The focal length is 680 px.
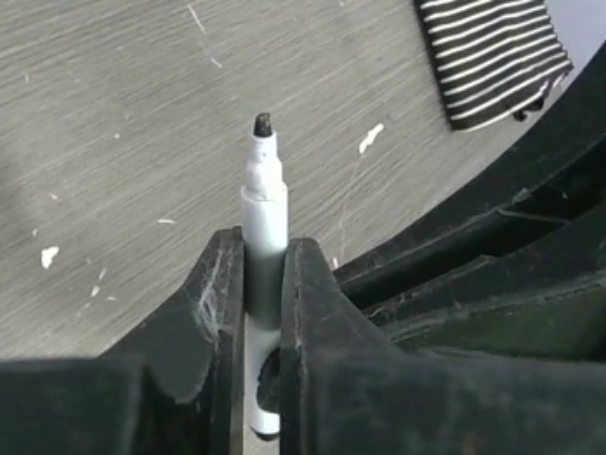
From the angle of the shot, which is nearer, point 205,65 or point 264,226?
point 264,226

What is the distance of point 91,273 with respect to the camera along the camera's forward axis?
318 mm

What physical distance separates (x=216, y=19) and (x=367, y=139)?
0.136 metres

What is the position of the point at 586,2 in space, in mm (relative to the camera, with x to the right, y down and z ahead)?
(271, -216, 647)

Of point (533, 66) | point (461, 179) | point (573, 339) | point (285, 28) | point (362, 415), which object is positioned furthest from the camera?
point (533, 66)

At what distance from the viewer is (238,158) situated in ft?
1.253

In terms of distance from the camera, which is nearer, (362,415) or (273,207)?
(362,415)

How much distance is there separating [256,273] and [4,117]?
0.210 meters

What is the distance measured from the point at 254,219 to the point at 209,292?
0.024 m

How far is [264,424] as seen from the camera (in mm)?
152

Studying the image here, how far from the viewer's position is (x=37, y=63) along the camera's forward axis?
11.93 inches

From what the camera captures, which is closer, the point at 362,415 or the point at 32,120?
the point at 362,415

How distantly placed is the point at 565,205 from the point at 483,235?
0.020 metres

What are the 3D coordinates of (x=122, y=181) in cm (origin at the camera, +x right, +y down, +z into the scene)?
(-8.9, -2.3, 33.1)

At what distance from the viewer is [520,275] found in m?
0.141

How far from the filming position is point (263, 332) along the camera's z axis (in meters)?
0.138

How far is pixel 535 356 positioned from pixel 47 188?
230 mm

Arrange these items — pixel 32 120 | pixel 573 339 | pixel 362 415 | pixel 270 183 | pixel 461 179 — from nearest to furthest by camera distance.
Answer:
pixel 362 415 → pixel 270 183 → pixel 573 339 → pixel 32 120 → pixel 461 179

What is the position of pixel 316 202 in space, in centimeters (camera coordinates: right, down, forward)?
(0.8, -1.6, 42.1)

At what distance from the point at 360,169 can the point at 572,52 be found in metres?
0.354

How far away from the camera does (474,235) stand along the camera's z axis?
0.156m

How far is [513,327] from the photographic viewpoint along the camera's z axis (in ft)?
0.484

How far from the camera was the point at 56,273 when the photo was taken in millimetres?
307
